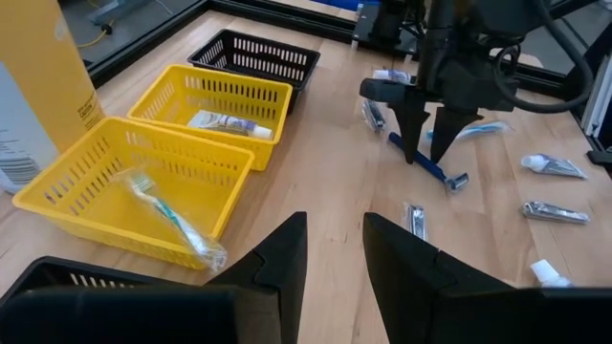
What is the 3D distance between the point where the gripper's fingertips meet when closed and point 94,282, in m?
0.190

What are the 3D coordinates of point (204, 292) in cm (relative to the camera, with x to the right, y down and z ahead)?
(-1.2, 1.3, 3.5)

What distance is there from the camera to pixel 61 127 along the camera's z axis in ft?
0.850

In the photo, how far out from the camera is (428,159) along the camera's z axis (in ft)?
1.345

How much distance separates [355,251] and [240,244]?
110 millimetres

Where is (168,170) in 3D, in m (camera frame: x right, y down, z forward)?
(-0.148, -0.004, 0.327)

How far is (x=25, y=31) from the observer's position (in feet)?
0.693

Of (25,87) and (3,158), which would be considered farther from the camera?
(3,158)

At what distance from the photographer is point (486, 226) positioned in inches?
13.63

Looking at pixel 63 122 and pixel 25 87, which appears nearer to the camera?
pixel 25 87

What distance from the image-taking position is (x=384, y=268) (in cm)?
8.4

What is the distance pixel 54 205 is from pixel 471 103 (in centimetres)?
38.7

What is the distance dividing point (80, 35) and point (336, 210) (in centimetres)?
255.6

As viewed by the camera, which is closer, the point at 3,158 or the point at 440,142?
the point at 3,158

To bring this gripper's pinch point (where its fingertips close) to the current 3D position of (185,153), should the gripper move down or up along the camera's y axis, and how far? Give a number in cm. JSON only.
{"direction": "up", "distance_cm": 4.1}

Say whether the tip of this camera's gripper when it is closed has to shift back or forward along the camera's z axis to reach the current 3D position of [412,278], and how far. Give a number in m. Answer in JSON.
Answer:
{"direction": "back", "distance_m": 0.043}

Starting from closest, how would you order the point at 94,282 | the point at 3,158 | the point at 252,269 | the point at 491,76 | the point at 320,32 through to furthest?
the point at 252,269 < the point at 94,282 < the point at 3,158 < the point at 491,76 < the point at 320,32

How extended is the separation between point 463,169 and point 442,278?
1.279 ft

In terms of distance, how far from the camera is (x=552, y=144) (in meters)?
0.479

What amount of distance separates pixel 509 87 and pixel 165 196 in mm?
355

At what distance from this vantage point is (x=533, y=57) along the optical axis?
27.88 inches

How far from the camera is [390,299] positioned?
0.264 ft

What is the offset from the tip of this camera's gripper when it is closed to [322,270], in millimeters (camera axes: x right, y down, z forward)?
(3, 69, 174)

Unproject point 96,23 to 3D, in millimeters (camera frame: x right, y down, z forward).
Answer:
(-1534, -1094, 2211)

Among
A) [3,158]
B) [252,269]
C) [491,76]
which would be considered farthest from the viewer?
[491,76]

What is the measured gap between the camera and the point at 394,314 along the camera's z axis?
7.9 cm

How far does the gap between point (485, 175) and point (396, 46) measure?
31.9 cm
